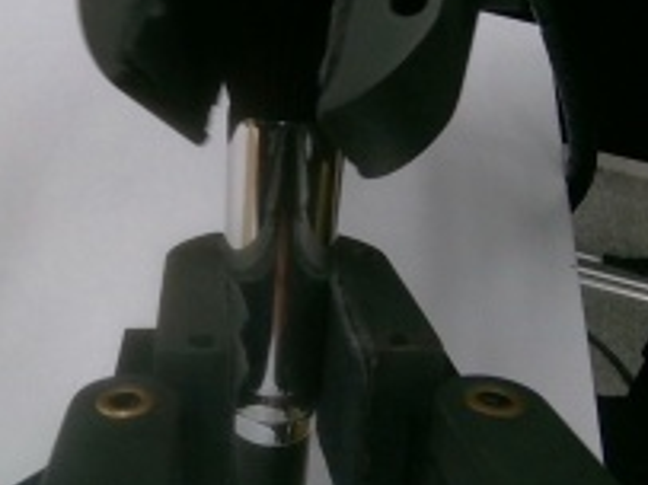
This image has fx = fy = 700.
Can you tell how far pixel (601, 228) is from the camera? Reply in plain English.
Pixel (601, 228) lies at roughly 140.0 cm from the camera.

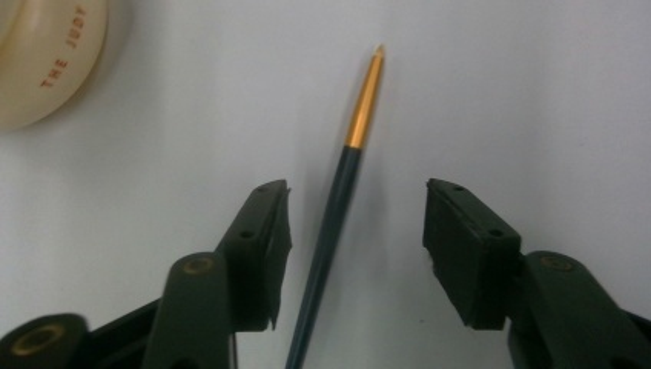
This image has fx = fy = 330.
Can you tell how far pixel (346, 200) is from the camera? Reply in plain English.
Pixel (346, 200) lies at roughly 12.9 cm from the camera.

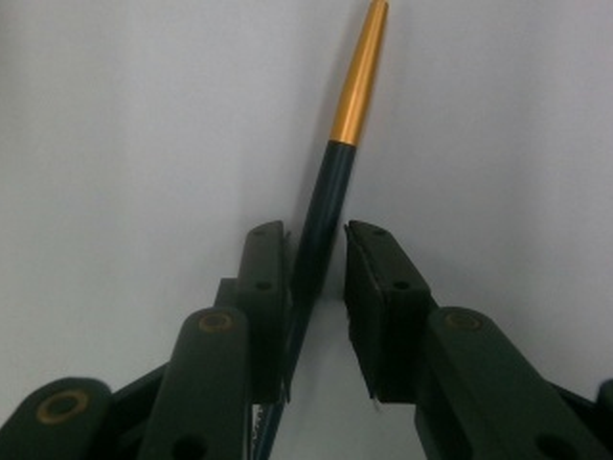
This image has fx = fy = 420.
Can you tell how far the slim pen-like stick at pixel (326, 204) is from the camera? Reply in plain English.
The slim pen-like stick at pixel (326, 204) lies at roughly 10.8 cm from the camera.

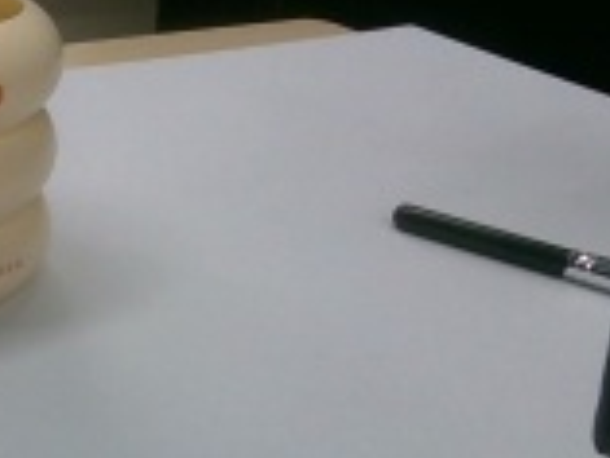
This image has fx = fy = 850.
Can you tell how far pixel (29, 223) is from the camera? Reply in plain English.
Pixel (29, 223) lies at roughly 27.6 cm from the camera.

